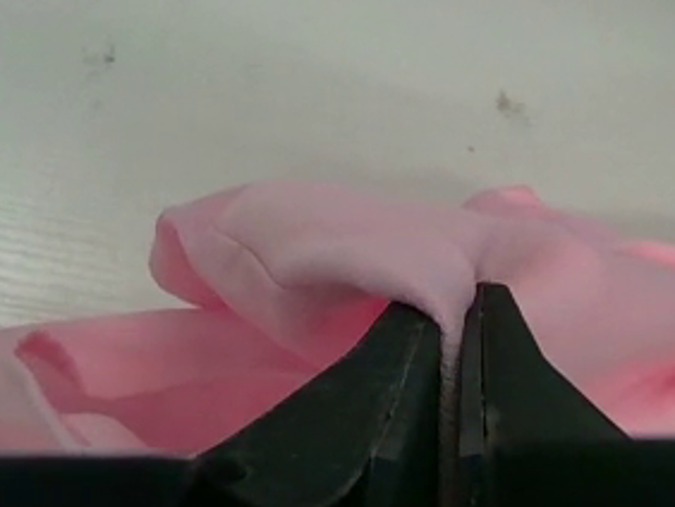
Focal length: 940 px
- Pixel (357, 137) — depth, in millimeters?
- 431 mm
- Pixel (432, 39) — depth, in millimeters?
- 465 mm
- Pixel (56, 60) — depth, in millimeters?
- 392 mm
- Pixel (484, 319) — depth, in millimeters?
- 120 mm
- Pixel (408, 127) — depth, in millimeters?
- 442 mm
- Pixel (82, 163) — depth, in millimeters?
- 383 mm
